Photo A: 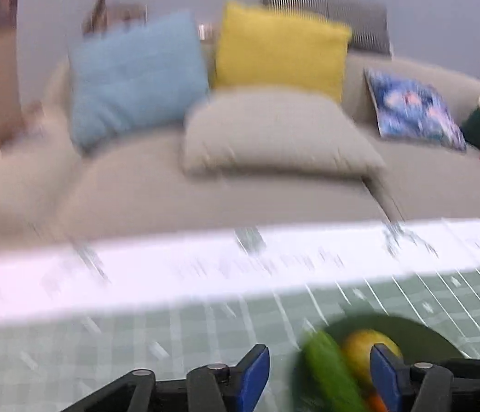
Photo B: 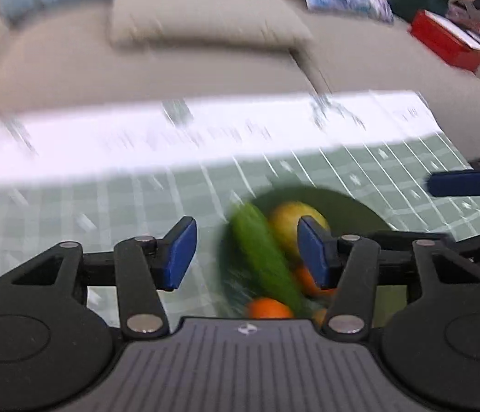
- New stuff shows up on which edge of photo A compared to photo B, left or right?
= left
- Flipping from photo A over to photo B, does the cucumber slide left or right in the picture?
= left
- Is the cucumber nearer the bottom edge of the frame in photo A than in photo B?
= yes
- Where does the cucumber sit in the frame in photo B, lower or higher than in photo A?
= higher
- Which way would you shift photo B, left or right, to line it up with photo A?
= right
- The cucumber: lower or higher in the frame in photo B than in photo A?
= higher
